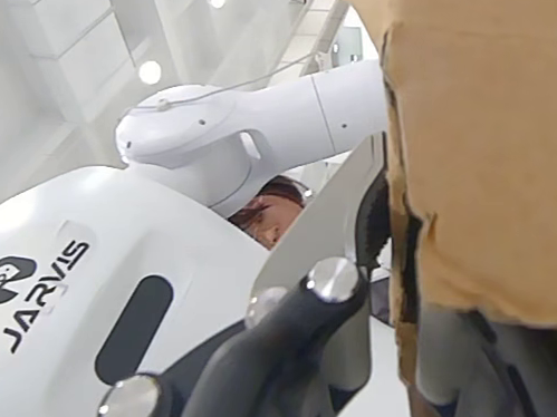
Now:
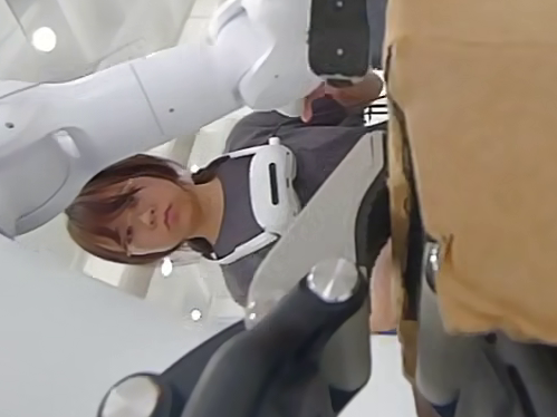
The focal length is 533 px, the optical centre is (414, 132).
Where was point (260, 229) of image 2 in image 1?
hidden
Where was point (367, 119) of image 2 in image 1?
hidden
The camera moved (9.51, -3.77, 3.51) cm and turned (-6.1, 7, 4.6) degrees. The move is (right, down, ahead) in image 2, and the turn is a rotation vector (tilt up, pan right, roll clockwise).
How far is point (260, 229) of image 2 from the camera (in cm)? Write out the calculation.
Same point in image 1: hidden, so can't triangulate
Depth ≈ 92.4 cm
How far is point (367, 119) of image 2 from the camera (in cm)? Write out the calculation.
Same point in image 1: hidden, so can't triangulate
Depth ≈ 102.3 cm
